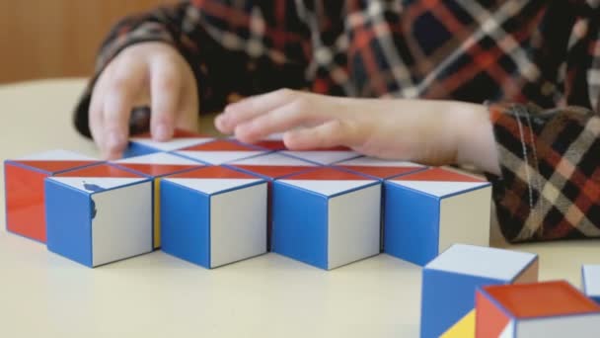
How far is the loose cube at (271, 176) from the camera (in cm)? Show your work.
Opposite edges: (318, 165), (269, 250)
Actual span ≈ 4.4 cm
Span in the image = √((318 - 269)² + (250 - 165)²) = 98 px
Focal length ≈ 1580 px
Depth = focal length · actual span / span in the image = 1580 · 4.4 / 98 = 70.9 cm
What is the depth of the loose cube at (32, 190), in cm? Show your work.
Opposite edges: (4, 161), (99, 161)
Actual span ≈ 4.2 cm
Span in the image = 99 - 4 = 95 px
Depth = focal length · actual span / span in the image = 1580 · 4.2 / 95 = 69.9 cm
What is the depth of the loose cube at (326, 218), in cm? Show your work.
Opposite edges: (270, 218), (380, 218)
Actual span ≈ 4.7 cm
Span in the image = 380 - 270 = 110 px
Depth = focal length · actual span / span in the image = 1580 · 4.7 / 110 = 67.5 cm
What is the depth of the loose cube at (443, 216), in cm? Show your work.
Opposite edges: (383, 216), (491, 216)
Actual span ≈ 4.6 cm
Span in the image = 491 - 383 = 108 px
Depth = focal length · actual span / span in the image = 1580 · 4.6 / 108 = 67.3 cm
